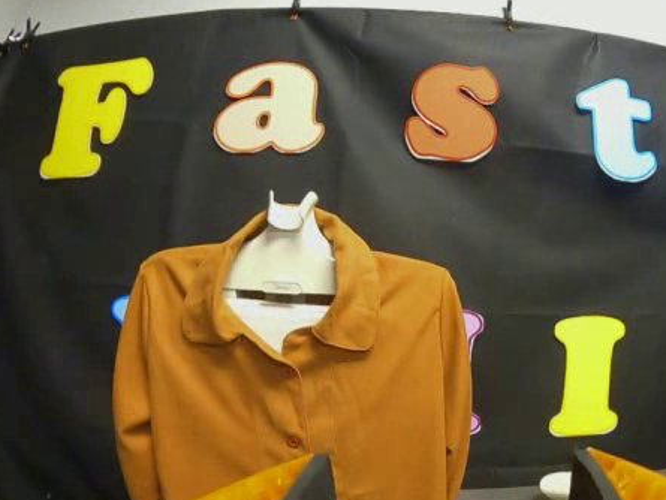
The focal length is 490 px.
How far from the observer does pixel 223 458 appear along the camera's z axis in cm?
52.6

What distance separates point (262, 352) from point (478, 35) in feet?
3.045

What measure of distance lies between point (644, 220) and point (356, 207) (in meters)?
0.627

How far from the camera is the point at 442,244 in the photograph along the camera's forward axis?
37.36 inches

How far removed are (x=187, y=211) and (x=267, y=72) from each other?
14.98 inches

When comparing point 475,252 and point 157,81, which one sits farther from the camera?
point 157,81

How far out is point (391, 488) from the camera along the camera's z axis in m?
0.500

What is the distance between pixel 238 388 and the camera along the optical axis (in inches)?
21.24

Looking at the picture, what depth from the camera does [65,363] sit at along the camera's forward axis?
0.934 metres

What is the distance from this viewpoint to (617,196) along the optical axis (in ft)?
3.005

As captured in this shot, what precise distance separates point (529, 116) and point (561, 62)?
201 millimetres

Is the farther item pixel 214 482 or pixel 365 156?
pixel 365 156

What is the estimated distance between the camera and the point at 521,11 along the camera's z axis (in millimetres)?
1031

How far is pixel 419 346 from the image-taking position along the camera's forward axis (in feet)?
1.742

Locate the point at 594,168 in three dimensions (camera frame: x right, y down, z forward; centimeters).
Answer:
(54.9, -20.6, 92.3)

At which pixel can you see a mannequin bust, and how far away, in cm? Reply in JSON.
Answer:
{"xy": [286, 258], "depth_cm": 57.5}

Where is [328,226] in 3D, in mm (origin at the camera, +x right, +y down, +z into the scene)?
(-6, -31, 583)

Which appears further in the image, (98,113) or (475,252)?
(98,113)
